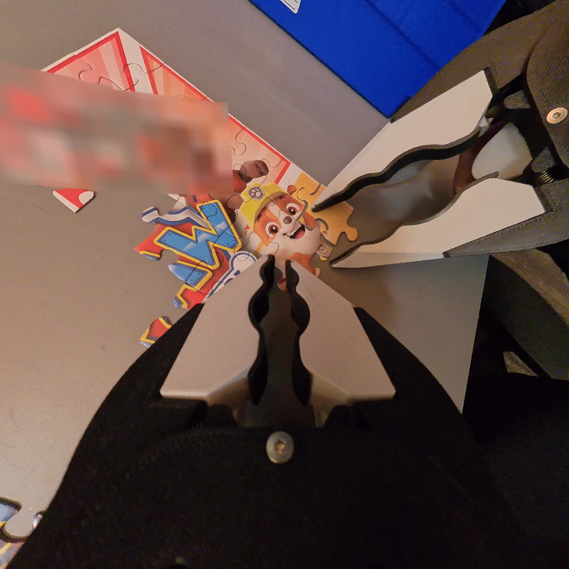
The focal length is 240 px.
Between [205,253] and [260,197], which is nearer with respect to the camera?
[205,253]

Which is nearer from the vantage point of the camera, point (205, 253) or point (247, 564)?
point (247, 564)

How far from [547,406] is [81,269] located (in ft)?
1.208

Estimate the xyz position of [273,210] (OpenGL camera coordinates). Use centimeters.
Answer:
(-0.8, 5.1, -16.5)

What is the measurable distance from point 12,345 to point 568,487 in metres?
0.348

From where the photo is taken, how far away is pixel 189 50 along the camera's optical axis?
0.564 ft

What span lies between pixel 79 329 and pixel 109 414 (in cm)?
8.0

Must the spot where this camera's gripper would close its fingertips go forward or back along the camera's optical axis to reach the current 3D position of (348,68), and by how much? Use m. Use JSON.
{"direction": "forward", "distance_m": 0.054}

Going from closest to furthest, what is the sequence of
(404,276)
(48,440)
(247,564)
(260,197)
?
(247,564) → (48,440) → (260,197) → (404,276)

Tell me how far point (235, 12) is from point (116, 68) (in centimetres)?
11.6

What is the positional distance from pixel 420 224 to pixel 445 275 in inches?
4.12

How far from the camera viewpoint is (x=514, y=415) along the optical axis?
214 mm

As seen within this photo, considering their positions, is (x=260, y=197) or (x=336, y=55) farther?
(x=336, y=55)

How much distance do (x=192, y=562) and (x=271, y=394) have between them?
0.338 ft

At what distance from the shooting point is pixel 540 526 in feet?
0.519

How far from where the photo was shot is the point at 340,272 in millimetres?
172

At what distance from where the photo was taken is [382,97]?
212 millimetres

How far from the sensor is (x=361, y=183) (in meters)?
0.146

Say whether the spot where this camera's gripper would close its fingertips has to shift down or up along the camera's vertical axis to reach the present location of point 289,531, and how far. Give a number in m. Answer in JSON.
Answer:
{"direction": "down", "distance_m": 0.056}

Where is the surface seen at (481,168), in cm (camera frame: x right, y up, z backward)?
(11.2, 6.6, -13.5)

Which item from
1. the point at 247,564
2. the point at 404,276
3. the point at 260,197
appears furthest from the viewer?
the point at 404,276

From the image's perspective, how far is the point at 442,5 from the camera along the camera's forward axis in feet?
0.496

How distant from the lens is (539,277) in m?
1.403

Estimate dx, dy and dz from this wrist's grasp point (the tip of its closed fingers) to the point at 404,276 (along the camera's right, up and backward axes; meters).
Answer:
(0.096, -0.008, -0.037)

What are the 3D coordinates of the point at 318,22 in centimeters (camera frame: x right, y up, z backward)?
(2.7, 20.9, -19.0)

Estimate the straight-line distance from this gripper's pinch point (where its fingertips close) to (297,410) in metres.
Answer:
0.089

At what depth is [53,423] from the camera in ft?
0.344
